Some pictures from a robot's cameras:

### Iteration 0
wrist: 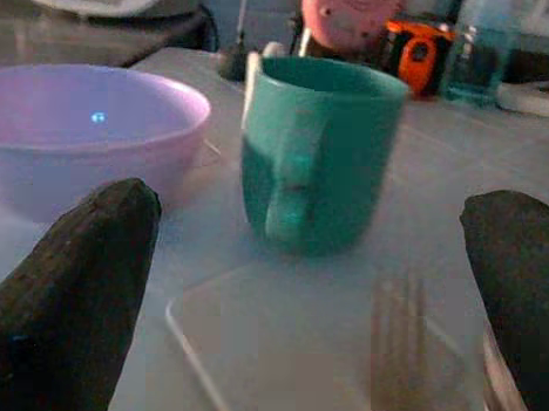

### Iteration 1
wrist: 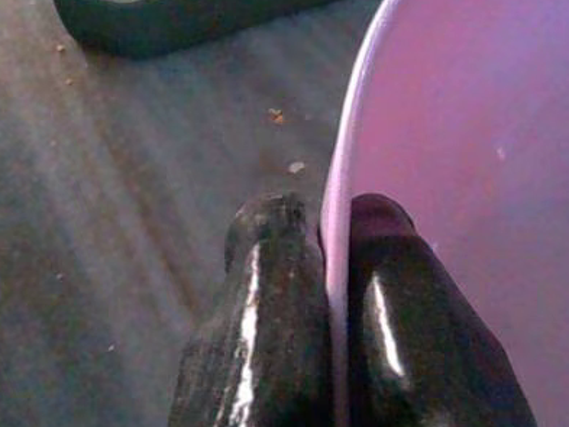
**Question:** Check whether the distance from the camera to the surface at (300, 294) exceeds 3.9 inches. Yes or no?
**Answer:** no

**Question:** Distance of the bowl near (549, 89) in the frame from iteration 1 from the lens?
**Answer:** 5.2 inches.

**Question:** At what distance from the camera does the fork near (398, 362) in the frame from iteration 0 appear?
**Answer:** Approximately 7.9 inches.

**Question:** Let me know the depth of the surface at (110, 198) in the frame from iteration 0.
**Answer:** Around 3.3 inches.

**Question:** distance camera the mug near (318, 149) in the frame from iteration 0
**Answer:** It's about 8.3 inches away.

